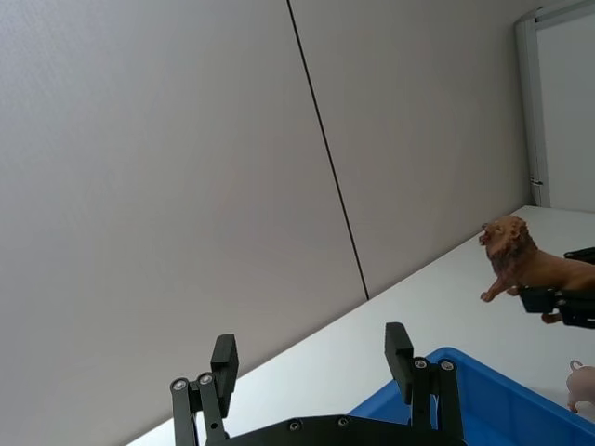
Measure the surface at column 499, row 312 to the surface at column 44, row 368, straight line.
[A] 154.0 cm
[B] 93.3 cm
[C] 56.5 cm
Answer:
C
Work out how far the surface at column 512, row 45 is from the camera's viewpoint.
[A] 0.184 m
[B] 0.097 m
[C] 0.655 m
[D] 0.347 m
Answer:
C
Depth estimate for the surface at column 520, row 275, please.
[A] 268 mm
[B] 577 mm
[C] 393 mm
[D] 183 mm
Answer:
A
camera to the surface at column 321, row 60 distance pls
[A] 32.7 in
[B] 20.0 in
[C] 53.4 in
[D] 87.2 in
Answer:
B
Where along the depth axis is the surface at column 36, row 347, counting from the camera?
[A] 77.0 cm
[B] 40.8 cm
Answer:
B
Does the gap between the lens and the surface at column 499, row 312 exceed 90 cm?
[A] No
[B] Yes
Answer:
A
